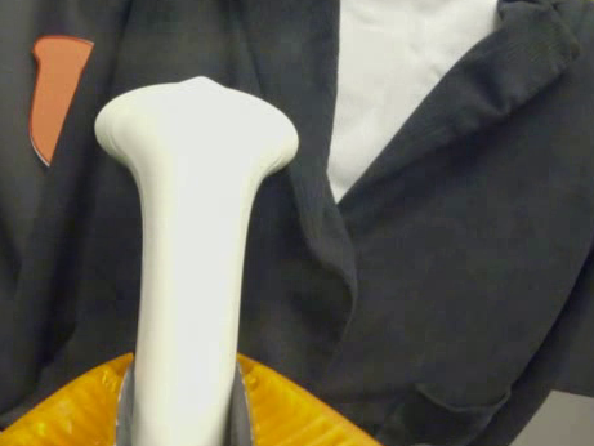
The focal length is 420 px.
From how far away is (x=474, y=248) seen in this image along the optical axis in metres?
0.255

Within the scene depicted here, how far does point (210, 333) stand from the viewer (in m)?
0.120

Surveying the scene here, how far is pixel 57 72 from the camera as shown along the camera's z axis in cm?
63.0

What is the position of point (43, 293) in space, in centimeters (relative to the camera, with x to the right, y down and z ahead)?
(-21.1, 7.4, 30.1)

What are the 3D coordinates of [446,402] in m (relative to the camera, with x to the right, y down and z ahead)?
(0.123, 0.154, 0.272)

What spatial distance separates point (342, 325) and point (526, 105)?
0.661 ft

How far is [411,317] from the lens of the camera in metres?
0.264

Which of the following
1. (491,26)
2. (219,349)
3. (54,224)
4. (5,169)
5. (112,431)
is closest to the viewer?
(112,431)

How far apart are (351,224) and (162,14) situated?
20.0 cm

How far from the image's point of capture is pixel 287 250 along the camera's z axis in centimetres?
25.2

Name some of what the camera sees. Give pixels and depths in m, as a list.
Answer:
- jacket (461, 239): 0.254 m
- steamer (188, 290): 0.123 m

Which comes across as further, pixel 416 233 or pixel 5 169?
pixel 5 169

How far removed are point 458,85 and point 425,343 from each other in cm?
18.9

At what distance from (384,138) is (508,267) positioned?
132 millimetres

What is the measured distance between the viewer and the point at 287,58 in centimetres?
21.8

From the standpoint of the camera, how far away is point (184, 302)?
4.76 inches

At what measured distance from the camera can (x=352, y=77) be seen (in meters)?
0.242

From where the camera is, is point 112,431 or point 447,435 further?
point 447,435
